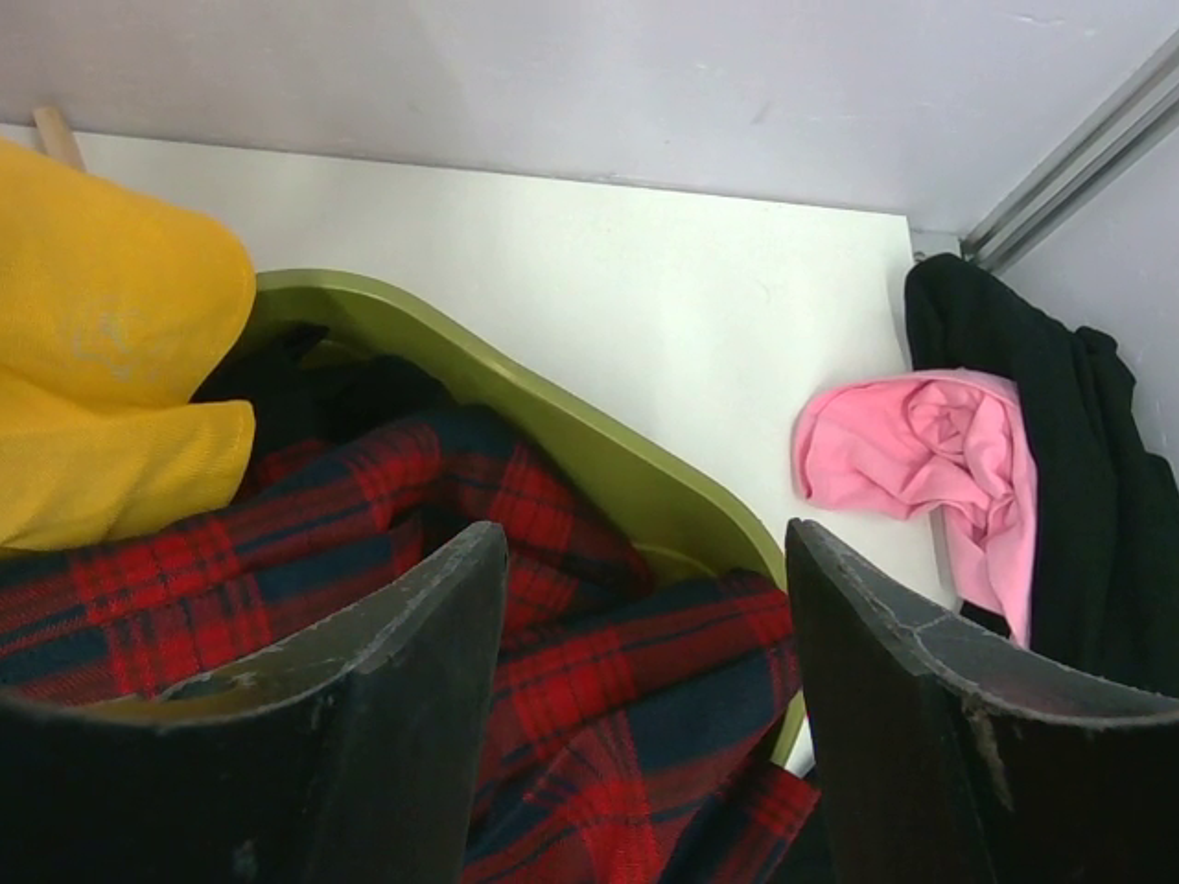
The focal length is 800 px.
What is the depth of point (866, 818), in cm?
9.6
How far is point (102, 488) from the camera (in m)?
0.211
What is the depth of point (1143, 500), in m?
0.441
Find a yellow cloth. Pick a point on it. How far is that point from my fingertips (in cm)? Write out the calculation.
Where the fingertips would meet: pixel (643, 534), depth ≈ 15.0 cm
Yellow cloth: pixel (67, 290), depth ≈ 19.3 cm
Forward = object depth - fingertip depth = 19.3 - 15.0 = 4.3 cm
Right of the fingertips ≈ -14.1 cm
Down from the fingertips ≈ -5.5 cm
Distance = sqrt(forward^2 + right^2 + down^2) = sqrt(4.3^2 + (-14.1)^2 + (-5.5)^2) = 15.7 cm
